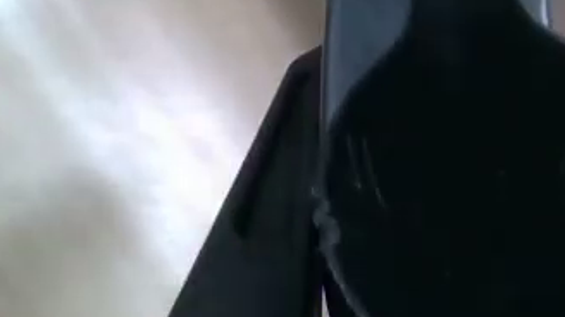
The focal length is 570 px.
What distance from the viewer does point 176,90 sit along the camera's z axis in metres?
0.355

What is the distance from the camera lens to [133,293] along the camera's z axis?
331mm

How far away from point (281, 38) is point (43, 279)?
202mm

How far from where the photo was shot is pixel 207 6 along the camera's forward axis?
1.214ft

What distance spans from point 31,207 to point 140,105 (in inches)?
3.04

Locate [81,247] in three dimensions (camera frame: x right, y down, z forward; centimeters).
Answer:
(-10.4, 4.5, 32.2)

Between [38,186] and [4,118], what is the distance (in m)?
0.040

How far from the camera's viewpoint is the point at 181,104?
0.355 metres

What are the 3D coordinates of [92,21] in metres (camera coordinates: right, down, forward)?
(-0.108, -0.080, 0.337)

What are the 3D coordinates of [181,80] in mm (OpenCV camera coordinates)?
(-61, -49, 356)

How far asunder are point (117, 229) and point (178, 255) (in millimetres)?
37

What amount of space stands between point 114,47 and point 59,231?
10.6 cm

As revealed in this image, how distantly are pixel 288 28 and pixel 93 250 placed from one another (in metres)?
0.188

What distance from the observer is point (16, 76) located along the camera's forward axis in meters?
0.317

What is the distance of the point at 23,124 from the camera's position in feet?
1.038

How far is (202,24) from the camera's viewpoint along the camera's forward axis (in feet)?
1.203

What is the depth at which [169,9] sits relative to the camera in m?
0.358

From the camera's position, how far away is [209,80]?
14.36 inches
